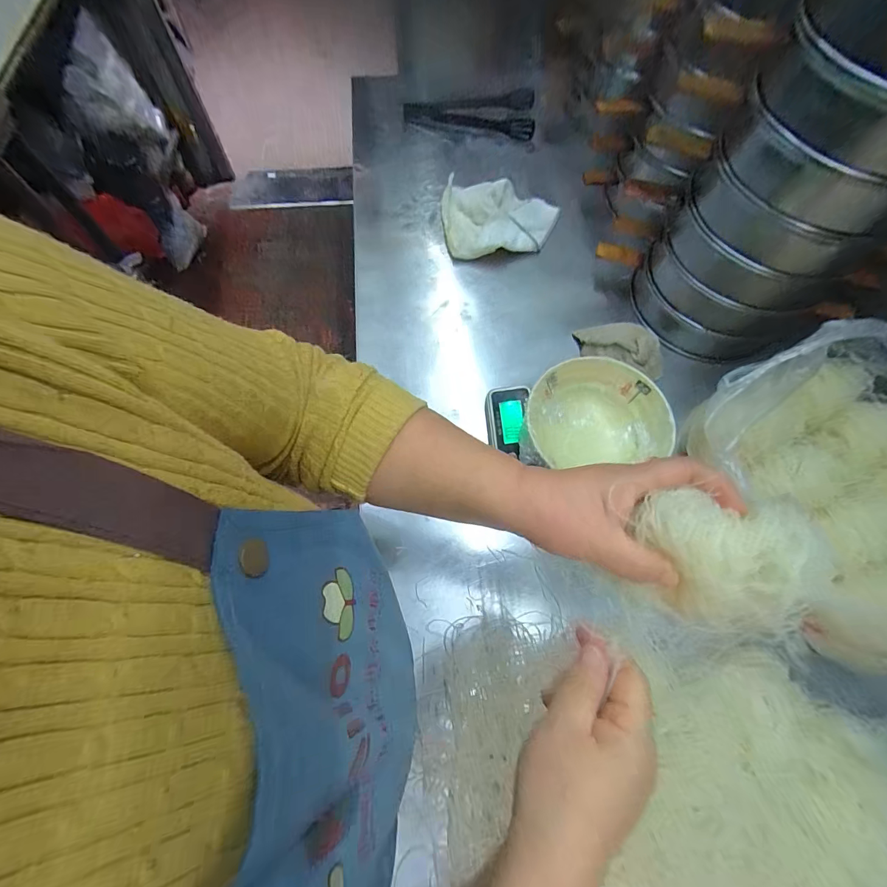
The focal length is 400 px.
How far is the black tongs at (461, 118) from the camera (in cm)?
80.3
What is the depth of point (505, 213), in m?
0.708
